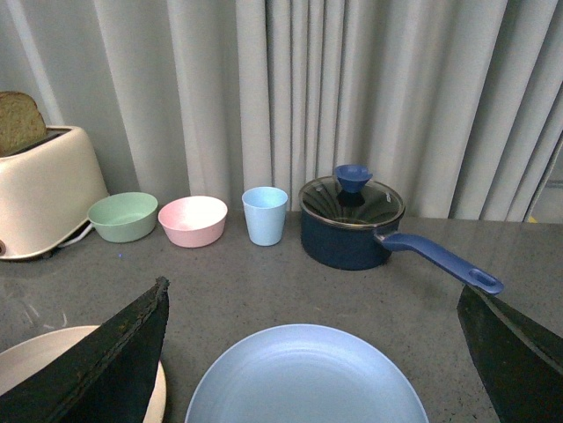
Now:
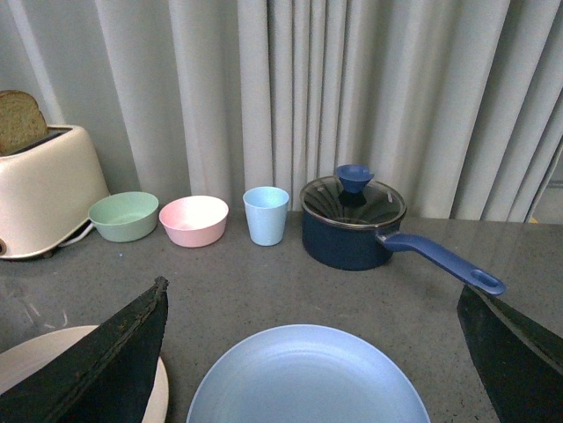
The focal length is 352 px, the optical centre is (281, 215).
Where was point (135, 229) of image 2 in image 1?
[134, 230]
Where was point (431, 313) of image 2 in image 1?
[430, 312]
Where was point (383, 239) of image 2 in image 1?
[382, 238]
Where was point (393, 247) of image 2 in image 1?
[392, 246]
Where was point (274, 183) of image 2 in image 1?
[272, 183]
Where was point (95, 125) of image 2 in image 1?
[94, 126]
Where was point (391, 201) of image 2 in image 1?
[389, 201]
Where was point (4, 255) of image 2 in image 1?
[4, 255]
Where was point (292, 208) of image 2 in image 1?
[291, 208]
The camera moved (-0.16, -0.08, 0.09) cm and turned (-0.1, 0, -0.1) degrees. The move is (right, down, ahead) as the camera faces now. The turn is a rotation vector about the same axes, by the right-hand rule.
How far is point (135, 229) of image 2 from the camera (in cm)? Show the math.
Same point in image 1: (134, 230)
Lens distortion: small
Without the rotation = (134, 230) rotated by (0.1, 0, 0.1) degrees = (134, 229)
Disparity in x = 134 - 135 = -1 px, too small to triangulate
Depth by eye ≈ 59.3 cm
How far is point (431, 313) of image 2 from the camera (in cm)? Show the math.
Same point in image 1: (430, 312)
Lens distortion: small
Without the rotation = (430, 312) rotated by (0.1, 0, 0.1) degrees = (430, 312)
Disparity in x = 430 - 431 = -1 px, too small to triangulate
Depth by eye ≈ 46.7 cm
